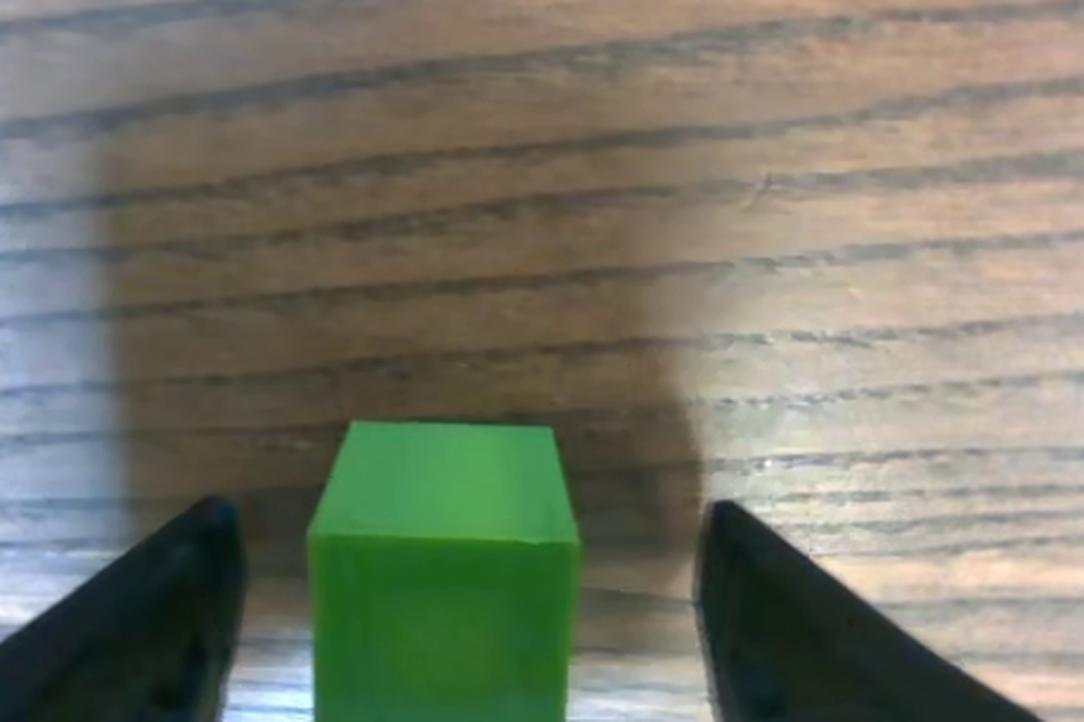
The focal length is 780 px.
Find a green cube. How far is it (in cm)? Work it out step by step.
Pixel: (439, 566)
Edge pixels: (311, 571), (578, 571)
Apparent size = 578 - 311 = 267 px
Actual size ~ 2.7 cm
Depth = focal length * actual size / apparent size = 780 * 2.7 / 267 = 7.9 cm
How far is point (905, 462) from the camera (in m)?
0.106
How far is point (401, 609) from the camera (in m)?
0.078
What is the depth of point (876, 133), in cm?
9.7
